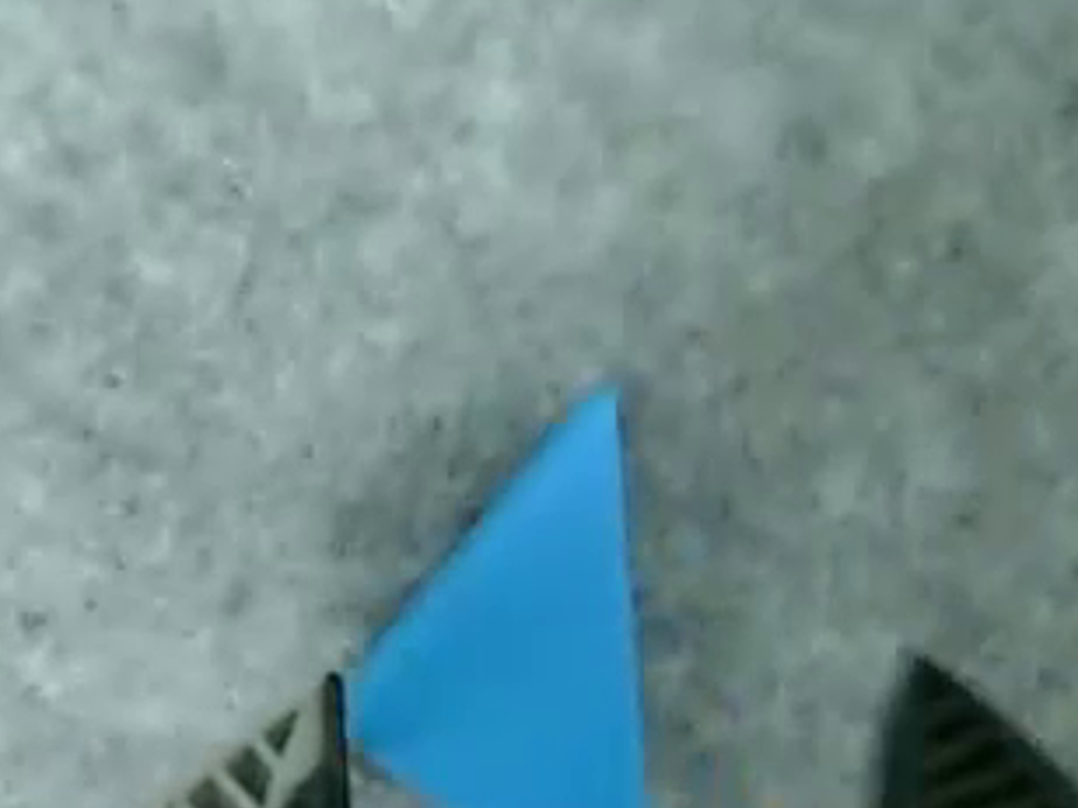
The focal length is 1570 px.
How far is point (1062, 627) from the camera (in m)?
0.134
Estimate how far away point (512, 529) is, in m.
0.117
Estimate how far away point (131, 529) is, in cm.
12.8
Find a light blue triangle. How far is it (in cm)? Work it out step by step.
Position in the image: (526, 673)
Endpoints: (349, 690), (639, 672)
Apparent size = sqrt((639 - 349)^2 + (690 - 672)^2) = 291 px
Physical size ≈ 2.2 cm
Depth = focal length * physical size / apparent size = 1570 * 2.2 / 291 = 11.9 cm
